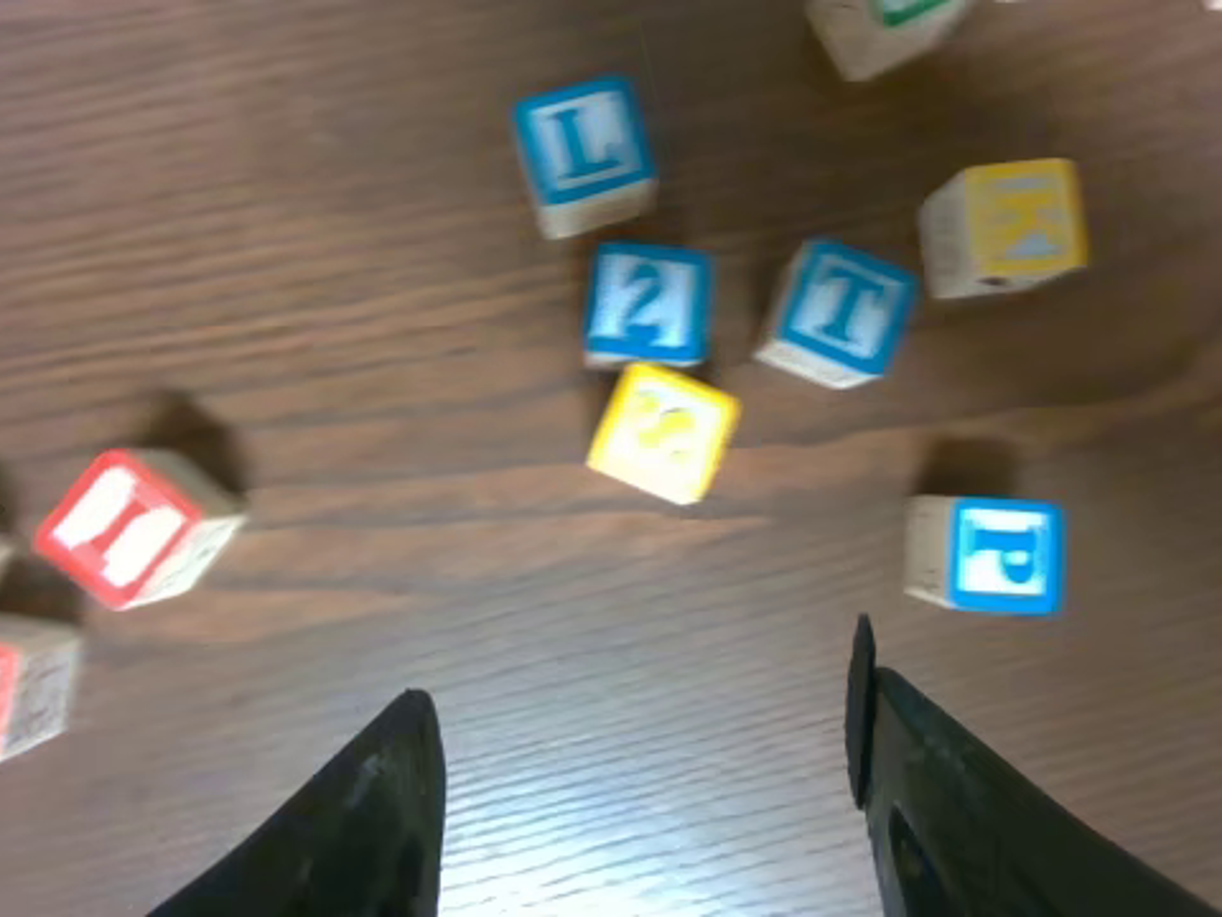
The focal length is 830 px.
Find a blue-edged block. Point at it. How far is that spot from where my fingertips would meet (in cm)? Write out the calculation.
Where the fingertips would meet: at (629, 758), depth ≈ 9.5 cm
Blue-edged block: at (647, 327), depth ≈ 21.7 cm
Forward = object depth - fingertip depth = 21.7 - 9.5 = 12.2 cm
Right of the fingertips ≈ 0.5 cm
Down from the fingertips ≈ -6.8 cm
Total distance = √(forward² + right² + down²) = √(12.2² + 0.5² + (-6.8)²) = 14.0 cm
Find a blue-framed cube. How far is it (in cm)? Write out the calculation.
Location: (846, 304)
Edges: (780, 295), (899, 340)
Span in pixels = √((899 - 780)² + (340 - 295)²) = 127 px
Physical span ≈ 3.4 cm
Distance = focal length · physical span / span in pixels = 830 · 3.4 / 127 = 22.2 cm
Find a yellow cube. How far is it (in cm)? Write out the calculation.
Location: (670, 416)
Edges: (609, 409), (722, 457)
Span in pixels = √((722 - 609)² + (457 - 409)²) = 123 px
Physical span ≈ 3.2 cm
Distance = focal length · physical span / span in pixels = 830 · 3.2 / 123 = 21.6 cm
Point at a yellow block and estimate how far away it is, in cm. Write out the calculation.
Location: (1027, 220)
Edges: (1018, 164), (1032, 275)
Span in pixels = √((1032 - 1018)² + (275 - 164)²) = 112 px
Physical span ≈ 3.1 cm
Distance = focal length · physical span / span in pixels = 830 · 3.1 / 112 = 23.0 cm
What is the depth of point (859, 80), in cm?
25.5
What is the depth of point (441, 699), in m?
0.241
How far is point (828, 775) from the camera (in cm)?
24.5
